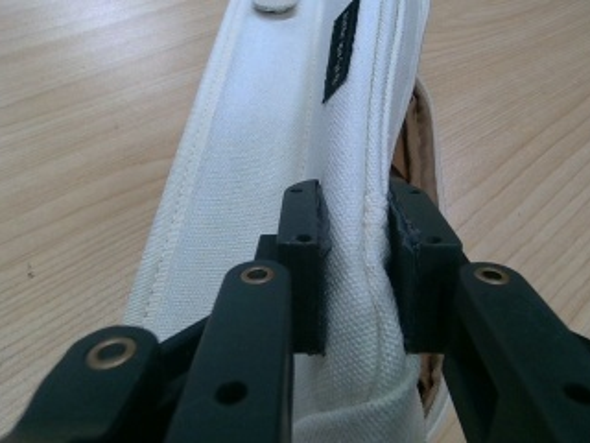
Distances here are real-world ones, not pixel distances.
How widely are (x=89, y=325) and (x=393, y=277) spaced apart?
0.401 feet

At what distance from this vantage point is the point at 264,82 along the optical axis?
21.4cm

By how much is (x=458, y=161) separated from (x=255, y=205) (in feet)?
0.367

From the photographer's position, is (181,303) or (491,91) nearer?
(181,303)

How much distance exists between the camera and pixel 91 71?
0.731ft

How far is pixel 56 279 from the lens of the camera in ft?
0.541

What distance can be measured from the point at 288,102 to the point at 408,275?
14.4cm

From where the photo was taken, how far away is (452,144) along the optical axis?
214 mm

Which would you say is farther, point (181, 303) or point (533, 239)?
point (533, 239)

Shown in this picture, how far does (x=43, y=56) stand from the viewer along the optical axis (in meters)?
0.226

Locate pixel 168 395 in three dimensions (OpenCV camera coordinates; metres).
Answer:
(-0.020, 0.027, 0.064)

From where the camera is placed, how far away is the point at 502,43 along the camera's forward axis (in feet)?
0.869

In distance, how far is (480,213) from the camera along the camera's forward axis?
0.634 feet

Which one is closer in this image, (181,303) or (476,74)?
(181,303)

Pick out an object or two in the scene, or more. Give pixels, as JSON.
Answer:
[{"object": "pouch", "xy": [288, 176]}]

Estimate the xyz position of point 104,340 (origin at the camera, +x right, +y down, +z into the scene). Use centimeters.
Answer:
(-2.9, 1.8, 6.3)

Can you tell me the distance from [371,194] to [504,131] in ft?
0.541

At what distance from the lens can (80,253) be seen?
171mm
